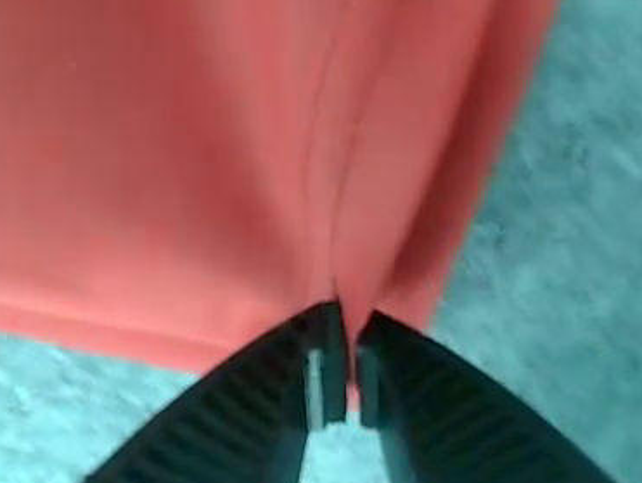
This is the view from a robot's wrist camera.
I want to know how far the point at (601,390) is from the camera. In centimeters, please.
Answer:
14.7 cm
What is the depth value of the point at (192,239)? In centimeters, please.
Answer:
12.6 cm
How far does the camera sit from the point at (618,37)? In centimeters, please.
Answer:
11.5 cm
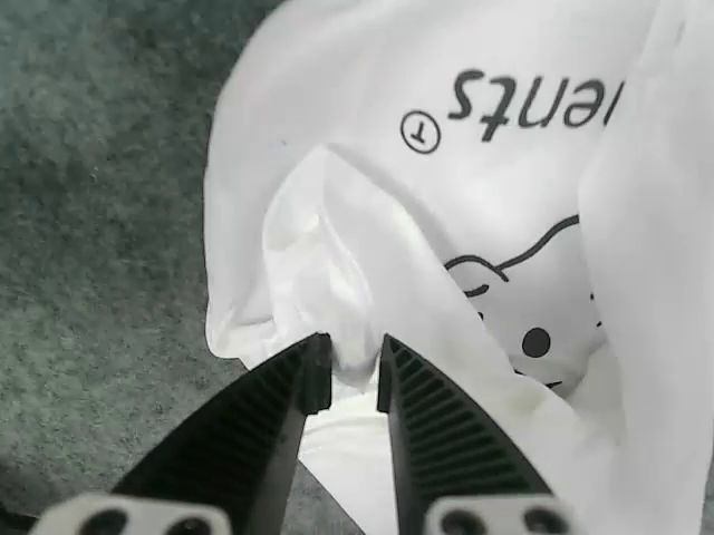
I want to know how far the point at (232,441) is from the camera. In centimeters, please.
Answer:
9.2 cm
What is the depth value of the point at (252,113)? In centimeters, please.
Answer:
13.3 cm
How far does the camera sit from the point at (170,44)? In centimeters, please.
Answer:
13.8 cm
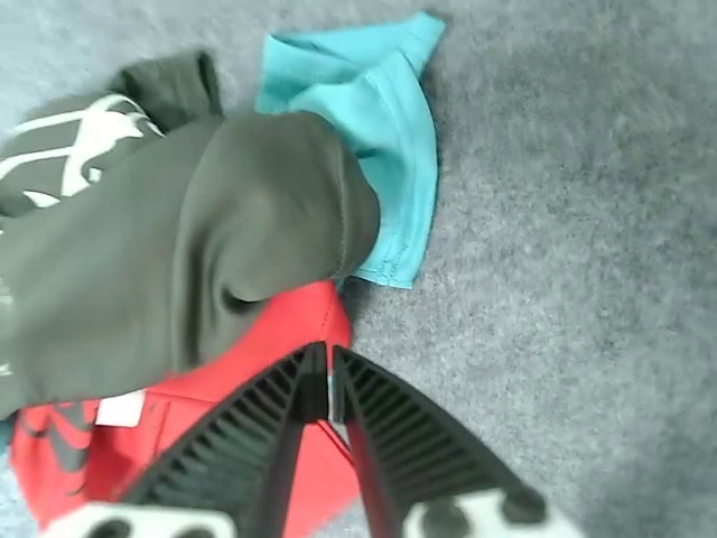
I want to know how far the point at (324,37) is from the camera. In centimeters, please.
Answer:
24.5 cm
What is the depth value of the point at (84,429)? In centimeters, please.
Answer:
21.0 cm
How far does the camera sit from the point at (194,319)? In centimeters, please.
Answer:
19.0 cm
